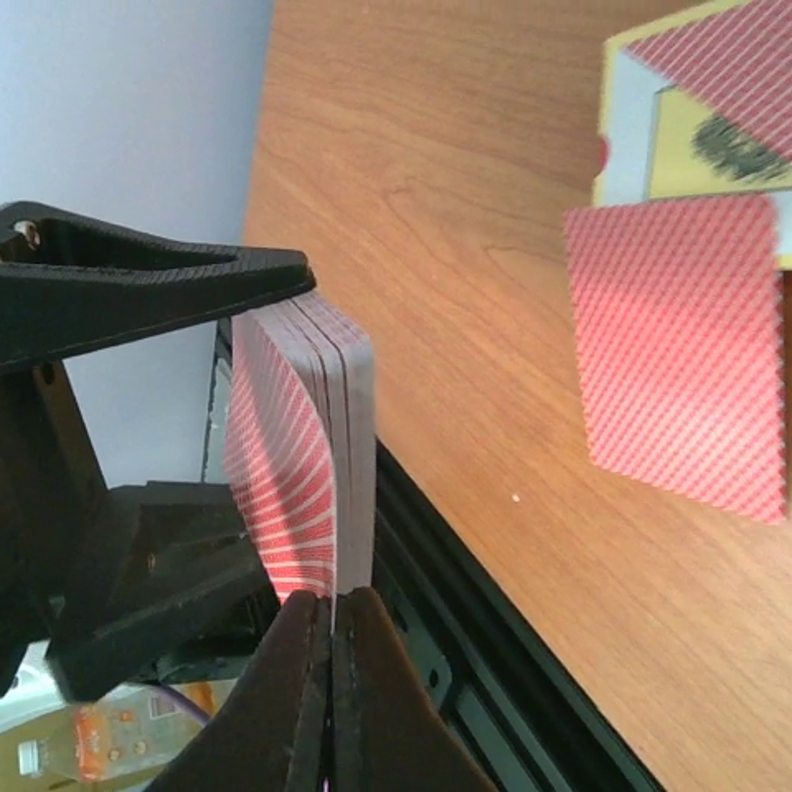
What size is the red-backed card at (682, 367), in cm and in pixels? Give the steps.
Actual size ≈ 8.8 cm
Opposite edges: (669, 200), (692, 497)
Apparent size = √((692 - 669)² + (497 - 200)²) = 298 px
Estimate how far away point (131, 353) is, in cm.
60.3
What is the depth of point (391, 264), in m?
0.33
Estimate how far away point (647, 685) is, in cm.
21.2
